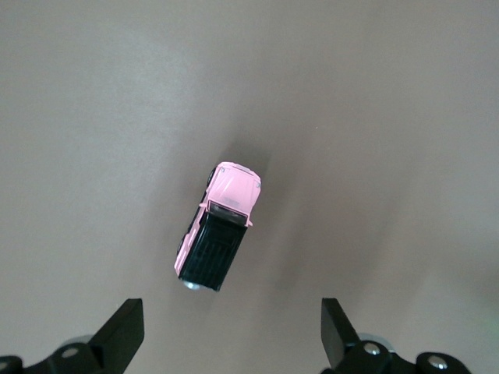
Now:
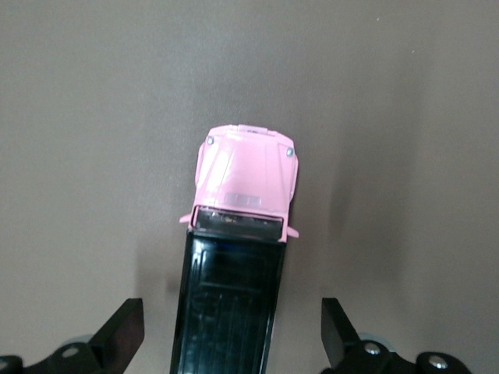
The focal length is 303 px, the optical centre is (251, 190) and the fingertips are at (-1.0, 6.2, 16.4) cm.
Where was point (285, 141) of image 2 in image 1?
[257, 179]
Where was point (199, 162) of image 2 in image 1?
[212, 175]
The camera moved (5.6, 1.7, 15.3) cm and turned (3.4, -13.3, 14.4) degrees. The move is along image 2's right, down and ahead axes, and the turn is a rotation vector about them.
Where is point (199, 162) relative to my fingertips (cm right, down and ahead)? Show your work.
Same point in image 1: (212, 175)
Lens distortion: small
Without the rotation = (212, 175) rotated by (-3.4, 13.3, -14.4) degrees = (282, 194)
Parallax in x = 282 - 199 = 83 px
Pixels from centre = 282 - 251 = 31 px
Depth = (focal length * move right - pixels from centre * move ahead) / parallax = (303 * 5.6 - 31 * 15.3) / 83 = (1696.8 - 474.3) / 83 = 1222.5 / 83 = 14.7 cm
Right of the camera = (x - centre x) * depth / focal length = (199 - 251) * 14.7 / 303 = -2.5 cm
Down from the camera = (y - centre y) * depth / focal length = (162 - 190) * 14.7 / 303 = -1.4 cm
Offset = (right, down, depth) - fingertips = (-2.5, -1.4, 14.7) - (-1.0, 6.2, 16.4) = (-1.5, -7.6, -1.7) cm
Between the fingers? no
